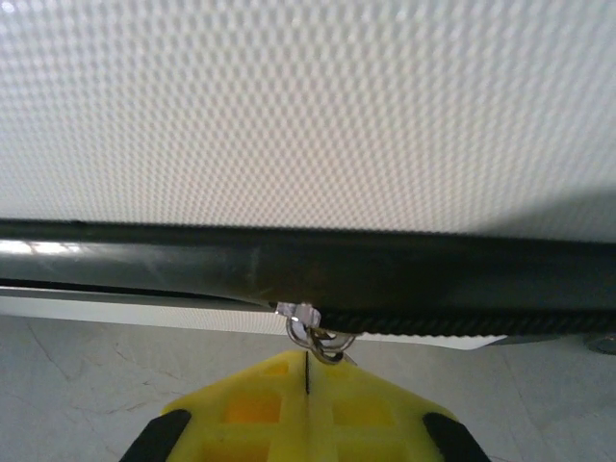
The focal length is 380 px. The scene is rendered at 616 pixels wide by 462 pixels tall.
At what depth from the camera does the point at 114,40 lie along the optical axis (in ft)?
0.148

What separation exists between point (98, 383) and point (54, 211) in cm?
13.3

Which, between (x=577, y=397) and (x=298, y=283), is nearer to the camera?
(x=298, y=283)

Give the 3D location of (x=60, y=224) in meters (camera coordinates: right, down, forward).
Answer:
(-0.050, -0.002, 0.077)

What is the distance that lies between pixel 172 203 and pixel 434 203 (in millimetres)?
46

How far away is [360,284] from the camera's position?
72mm

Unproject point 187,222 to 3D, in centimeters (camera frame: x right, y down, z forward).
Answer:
(-2.2, -0.2, 7.3)

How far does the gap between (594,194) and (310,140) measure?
4.5 cm

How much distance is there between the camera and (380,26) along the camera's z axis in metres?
0.042

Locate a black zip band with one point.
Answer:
(289, 265)

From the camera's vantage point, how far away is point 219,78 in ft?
0.157

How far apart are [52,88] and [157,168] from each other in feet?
0.058

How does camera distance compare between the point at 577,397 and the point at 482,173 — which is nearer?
the point at 482,173

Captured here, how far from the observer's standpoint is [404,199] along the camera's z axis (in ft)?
0.206

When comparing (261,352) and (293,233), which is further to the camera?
(261,352)

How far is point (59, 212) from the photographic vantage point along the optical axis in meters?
0.074

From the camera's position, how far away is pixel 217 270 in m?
0.075

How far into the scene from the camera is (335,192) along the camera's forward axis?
2.48 inches
